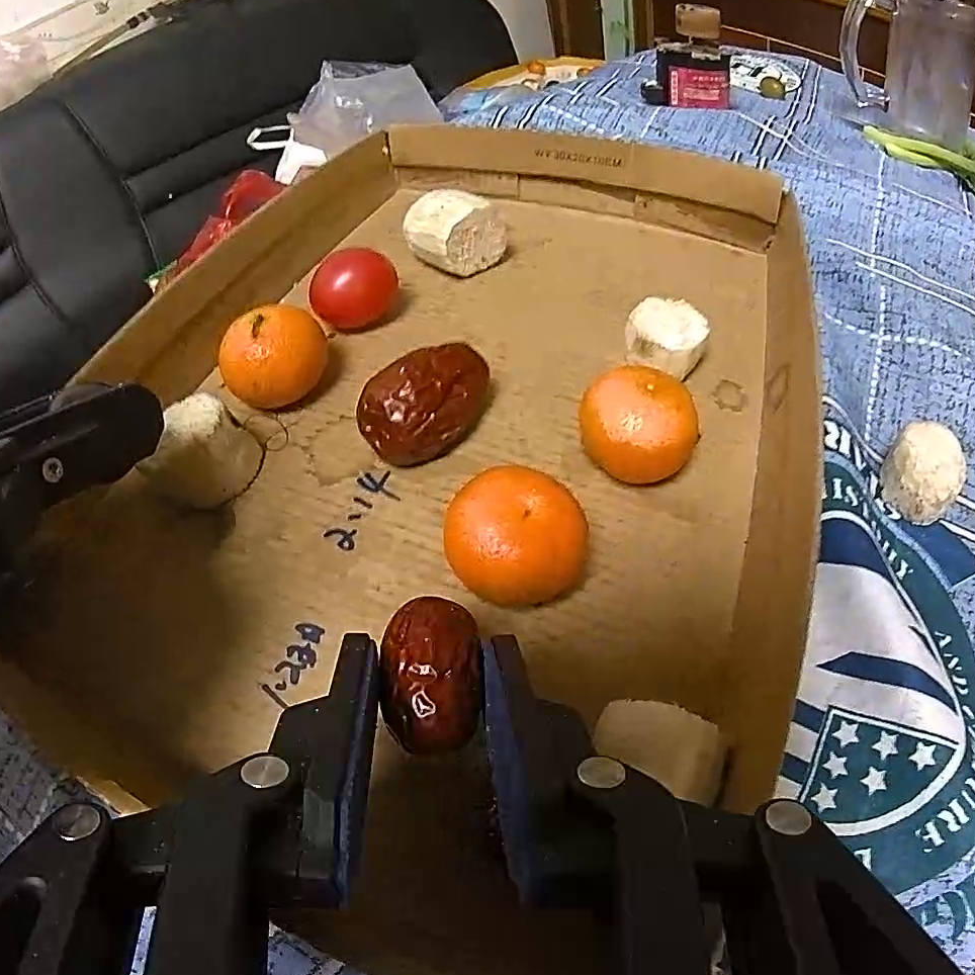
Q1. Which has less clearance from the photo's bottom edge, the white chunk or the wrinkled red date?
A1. the wrinkled red date

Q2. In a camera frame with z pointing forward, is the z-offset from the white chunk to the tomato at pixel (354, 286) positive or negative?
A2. positive

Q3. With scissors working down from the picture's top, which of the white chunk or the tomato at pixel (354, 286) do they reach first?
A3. the tomato

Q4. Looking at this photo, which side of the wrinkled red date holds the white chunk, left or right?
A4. right

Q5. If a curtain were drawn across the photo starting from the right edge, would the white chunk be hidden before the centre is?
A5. yes

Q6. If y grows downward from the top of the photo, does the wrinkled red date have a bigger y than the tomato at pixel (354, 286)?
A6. yes

